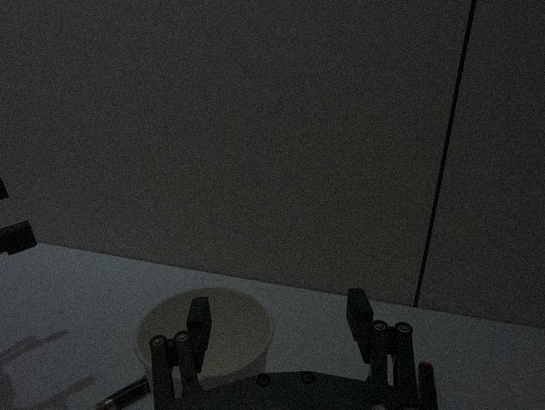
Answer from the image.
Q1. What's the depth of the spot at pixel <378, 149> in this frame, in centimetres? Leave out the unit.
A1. 36.6

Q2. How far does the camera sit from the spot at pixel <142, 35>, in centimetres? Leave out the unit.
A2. 40.0

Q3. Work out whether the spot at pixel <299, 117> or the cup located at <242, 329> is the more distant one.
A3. spot at pixel <299, 117>

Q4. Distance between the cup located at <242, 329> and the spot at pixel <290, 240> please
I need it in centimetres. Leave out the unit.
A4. 22.7

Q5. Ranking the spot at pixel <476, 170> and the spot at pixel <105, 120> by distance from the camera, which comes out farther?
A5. spot at pixel <105, 120>

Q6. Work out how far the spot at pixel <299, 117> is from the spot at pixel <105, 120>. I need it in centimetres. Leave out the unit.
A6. 27.2

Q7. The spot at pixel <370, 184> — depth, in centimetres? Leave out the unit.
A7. 38.2

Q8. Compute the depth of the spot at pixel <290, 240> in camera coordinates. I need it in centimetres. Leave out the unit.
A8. 43.9

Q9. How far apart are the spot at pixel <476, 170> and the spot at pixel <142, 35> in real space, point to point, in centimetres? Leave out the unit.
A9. 40.7

